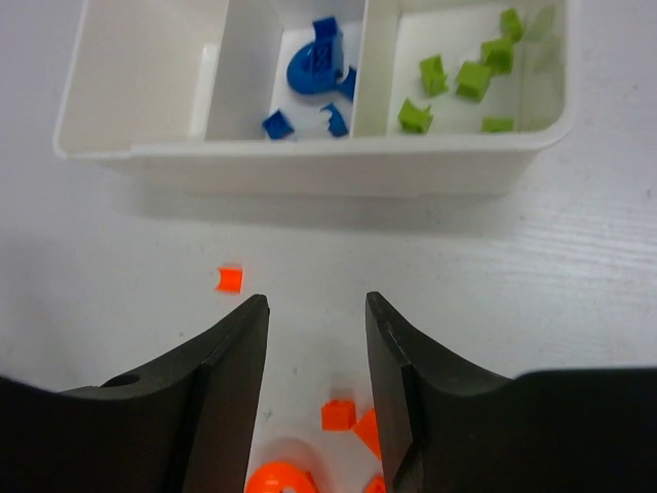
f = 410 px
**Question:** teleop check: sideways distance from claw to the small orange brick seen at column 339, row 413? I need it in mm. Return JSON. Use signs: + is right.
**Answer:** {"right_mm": 10}

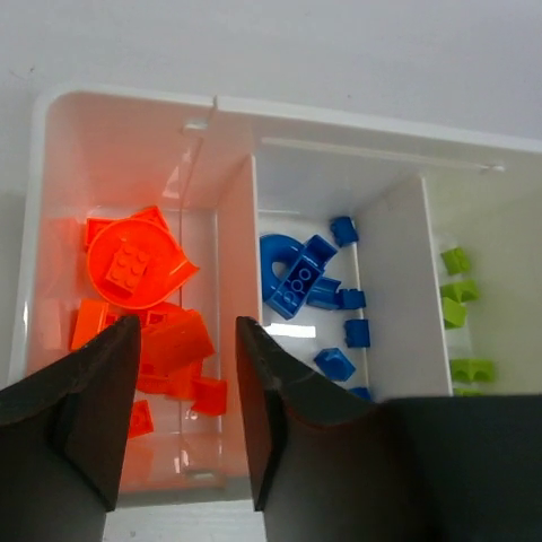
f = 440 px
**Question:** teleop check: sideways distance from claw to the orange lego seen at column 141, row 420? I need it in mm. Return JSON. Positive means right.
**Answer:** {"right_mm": -28}

